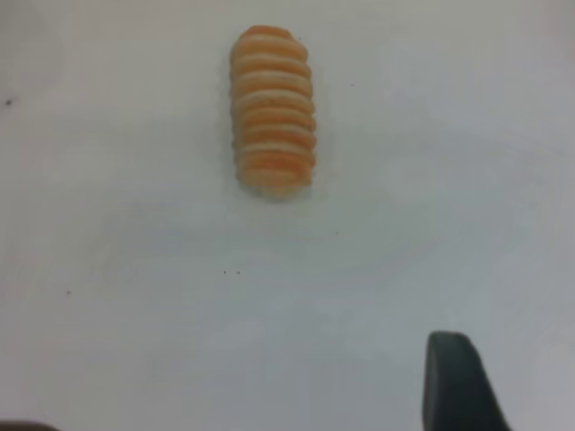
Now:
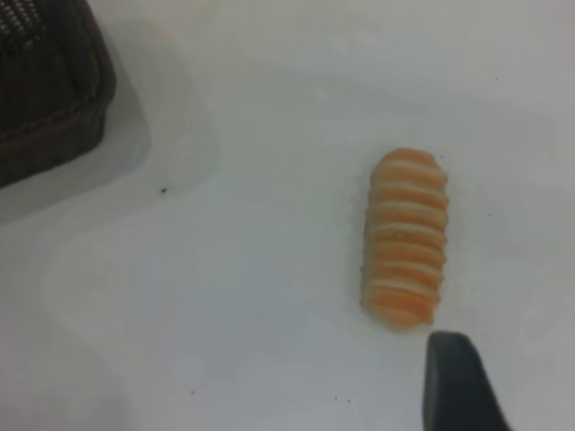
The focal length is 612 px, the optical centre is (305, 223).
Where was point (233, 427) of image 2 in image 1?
[119, 318]
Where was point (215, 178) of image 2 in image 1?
[64, 82]
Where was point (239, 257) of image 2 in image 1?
[103, 155]
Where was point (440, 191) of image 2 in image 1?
[301, 61]
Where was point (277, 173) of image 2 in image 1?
[133, 70]
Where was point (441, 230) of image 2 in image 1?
[307, 96]
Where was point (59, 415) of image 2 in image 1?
out of view
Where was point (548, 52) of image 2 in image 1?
out of view
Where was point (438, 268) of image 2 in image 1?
[309, 130]
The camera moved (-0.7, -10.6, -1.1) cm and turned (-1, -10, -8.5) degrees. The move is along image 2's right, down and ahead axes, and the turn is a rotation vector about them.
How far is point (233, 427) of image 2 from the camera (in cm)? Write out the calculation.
Same point in image 1: (119, 318)
Lens distortion: small
With the camera's turn undone = (119, 318) rotated by (1, 10, 8.5) degrees = (220, 284)
Parallax in y = 284 - 427 = -143 px
Pixels from centre = 284 - 223 = 61 px
Depth = (focal length * move down - pixels from centre * move ahead) / parallax = (612 * (-10.6) - 61 * (-1.1)) / (-143) = (-6487.2 - (-67.1)) / (-143) = -6420.1 / (-143) = 44.9 cm
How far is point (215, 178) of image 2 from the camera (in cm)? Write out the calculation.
Same point in image 1: (64, 82)
Lens distortion: small
With the camera's turn undone = (64, 82) rotated by (1, 10, 8.5) degrees = (202, 53)
Parallax in y = 53 - 178 = -125 px
Pixels from centre = 53 - 223 = -170 px
Depth = (focal length * move down - pixels from centre * move ahead) / parallax = (612 * (-10.6) - (-170) * (-1.1)) / (-125) = (-6487.2 - 187) / (-125) = -6674.2 / (-125) = 53.4 cm
